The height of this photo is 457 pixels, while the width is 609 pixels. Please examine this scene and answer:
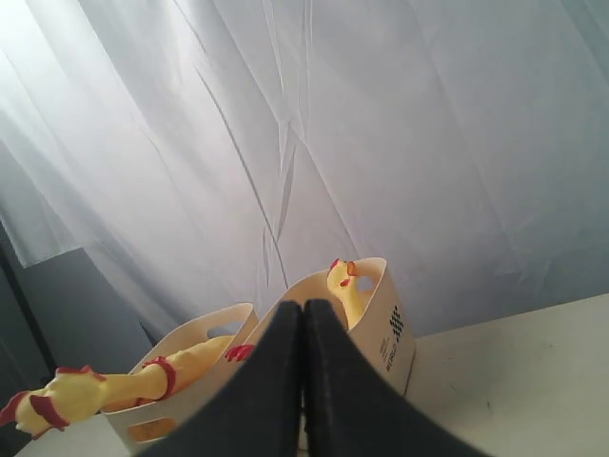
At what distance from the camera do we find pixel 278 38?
771 mm

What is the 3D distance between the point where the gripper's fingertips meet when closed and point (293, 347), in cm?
2.9

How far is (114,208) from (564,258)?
2.802 feet

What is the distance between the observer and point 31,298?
46.85 inches

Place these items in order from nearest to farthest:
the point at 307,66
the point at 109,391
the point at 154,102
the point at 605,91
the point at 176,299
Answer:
the point at 109,391, the point at 605,91, the point at 307,66, the point at 154,102, the point at 176,299

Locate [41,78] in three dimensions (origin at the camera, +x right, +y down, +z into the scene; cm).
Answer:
(-52.4, -26.0, 94.8)

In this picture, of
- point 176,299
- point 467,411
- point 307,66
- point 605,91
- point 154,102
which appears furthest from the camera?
point 176,299

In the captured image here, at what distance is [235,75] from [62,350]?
34.73 inches

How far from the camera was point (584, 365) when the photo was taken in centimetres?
53.0

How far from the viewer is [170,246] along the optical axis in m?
0.983

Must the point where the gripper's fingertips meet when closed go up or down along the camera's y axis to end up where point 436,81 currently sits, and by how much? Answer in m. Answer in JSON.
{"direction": "up", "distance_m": 0.226}

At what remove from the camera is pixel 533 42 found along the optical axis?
2.185ft

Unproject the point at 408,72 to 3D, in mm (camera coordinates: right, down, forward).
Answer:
(163, -209, 727)

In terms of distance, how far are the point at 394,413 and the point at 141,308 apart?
1.190 meters

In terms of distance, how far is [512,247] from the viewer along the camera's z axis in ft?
2.515

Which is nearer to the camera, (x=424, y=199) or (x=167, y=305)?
(x=424, y=199)

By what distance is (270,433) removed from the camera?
0.064 m

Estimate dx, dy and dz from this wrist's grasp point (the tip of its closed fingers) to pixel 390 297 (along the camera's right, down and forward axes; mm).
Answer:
(123, 93, 536)

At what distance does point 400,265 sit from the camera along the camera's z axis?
836 millimetres

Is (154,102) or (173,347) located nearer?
(173,347)

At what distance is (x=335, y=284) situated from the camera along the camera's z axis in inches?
28.30

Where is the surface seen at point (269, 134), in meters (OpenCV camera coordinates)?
(-0.059, -0.130, 0.829)

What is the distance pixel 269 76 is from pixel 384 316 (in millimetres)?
438

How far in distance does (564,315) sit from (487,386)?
15.8cm

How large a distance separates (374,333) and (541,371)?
195mm

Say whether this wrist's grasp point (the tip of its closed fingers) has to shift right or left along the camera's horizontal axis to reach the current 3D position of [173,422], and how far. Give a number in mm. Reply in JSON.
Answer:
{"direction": "left", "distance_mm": 156}

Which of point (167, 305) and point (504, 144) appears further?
point (167, 305)
